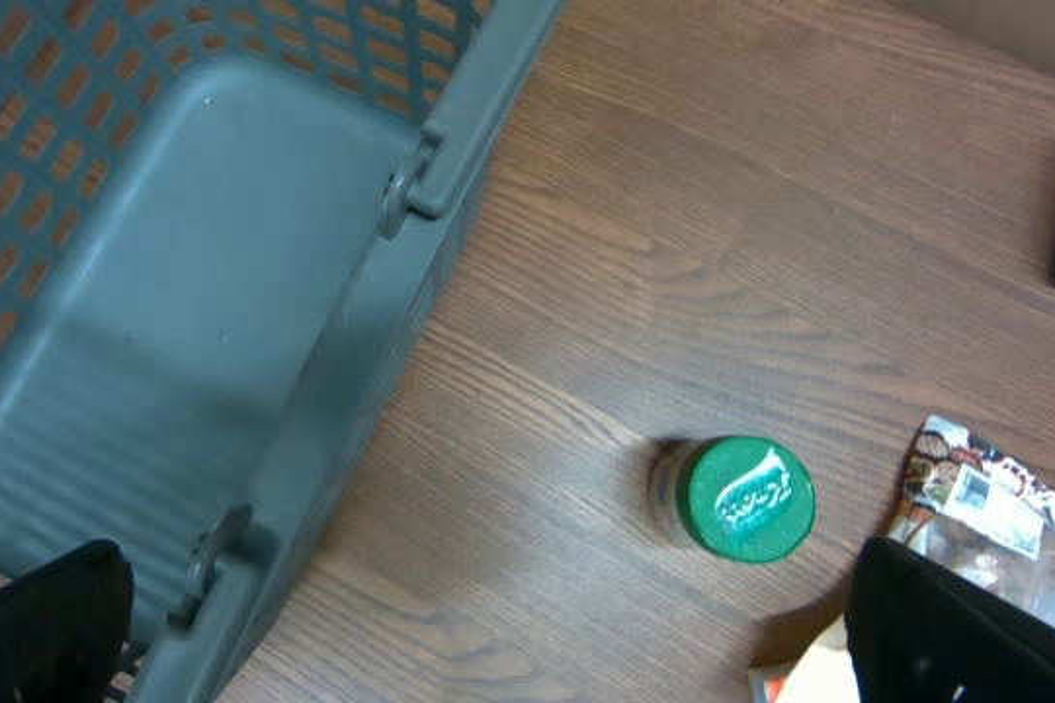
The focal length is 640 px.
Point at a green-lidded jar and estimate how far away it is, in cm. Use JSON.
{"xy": [729, 481], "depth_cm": 32.6}
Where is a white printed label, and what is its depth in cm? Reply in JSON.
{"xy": [995, 510], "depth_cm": 38.5}
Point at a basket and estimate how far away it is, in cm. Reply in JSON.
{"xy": [165, 182], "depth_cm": 44.2}
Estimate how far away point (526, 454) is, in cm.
41.5
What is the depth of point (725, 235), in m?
0.439
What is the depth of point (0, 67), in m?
0.317
